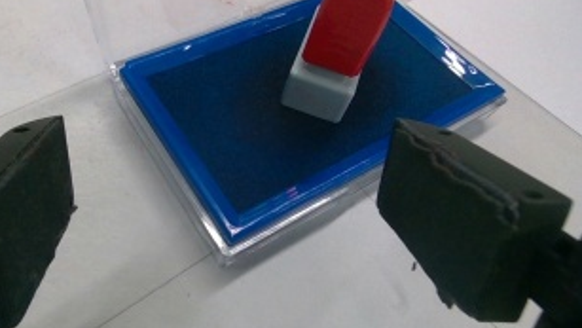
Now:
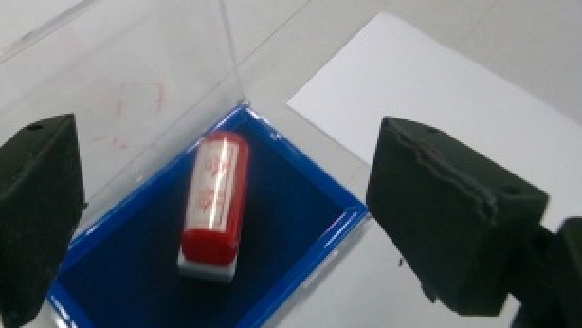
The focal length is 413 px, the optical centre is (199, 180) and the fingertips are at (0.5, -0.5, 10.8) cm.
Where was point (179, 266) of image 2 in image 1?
[290, 80]
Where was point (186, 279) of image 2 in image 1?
[288, 109]
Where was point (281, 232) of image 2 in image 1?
[399, 93]
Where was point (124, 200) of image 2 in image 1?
[229, 27]
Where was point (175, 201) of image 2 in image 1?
[283, 43]
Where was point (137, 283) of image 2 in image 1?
[231, 101]
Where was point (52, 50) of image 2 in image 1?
out of view
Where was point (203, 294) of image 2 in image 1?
[305, 126]
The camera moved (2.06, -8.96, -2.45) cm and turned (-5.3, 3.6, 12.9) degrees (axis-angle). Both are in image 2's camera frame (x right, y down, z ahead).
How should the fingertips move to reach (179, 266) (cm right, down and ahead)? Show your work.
Same point in image 1: (290, 80)
Lens distortion: small
Corrected for the turn = (290, 80) rotated by (5.3, -3.6, -12.9) degrees = (236, 25)
Disparity in y = 25 - 266 = -241 px
Pixels from centre = 25 - 180 = -155 px
Depth = (focal length × move down - pixels from centre × move ahead) / disparity = (413 × (-8.96) - (-155) × (-2.45)) / (-241) = (-3700.48 - 379.75) / (-241) = -4080.23 / (-241) = 16.9 cm
Right of the camera = (x - centre x) × depth / focal length = (179 - 199) × 16.9 / 413 = -0.8 cm
Down from the camera = (y - centre y) × depth / focal length = (266 - 180) × 16.9 / 413 = 3.5 cm
From the fingertips = (right, down, depth) - fingertips = (-0.8, 3.5, 16.9) - (0.5, -0.5, 10.8) = (-1.3, 4.0, 6.1) cm
Would the fingertips close on that exact spot? no
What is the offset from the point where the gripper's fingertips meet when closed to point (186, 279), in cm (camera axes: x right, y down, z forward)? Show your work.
Same point in image 1: (288, 109)
Lens distortion: small
Corrected for the turn = (288, 109) rotated by (5.3, -3.6, -12.9) degrees = (241, 55)
Disparity in y = 55 - 279 = -224 px
Pixels from centre = 55 - 180 = -125 px
Depth = (focal length × move down - pixels from centre × move ahead) / disparity = (413 × (-8.96) - (-125) × (-2.45)) / (-224) = (-3700.48 - 306.25) / (-224) = -4006.73 / (-224) = 17.9 cm
Right of the camera = (x - centre x) × depth / focal length = (186 - 199) × 17.9 / 413 = -0.6 cm
Down from the camera = (y - centre y) × depth / focal length = (279 - 180) × 17.9 / 413 = 4.3 cm
From the fingertips = (right, down, depth) - fingertips = (-0.6, 4.3, 17.9) - (0.5, -0.5, 10.8) = (-1.1, 4.8, 7.1) cm
Would the fingertips close on that exact spot? no
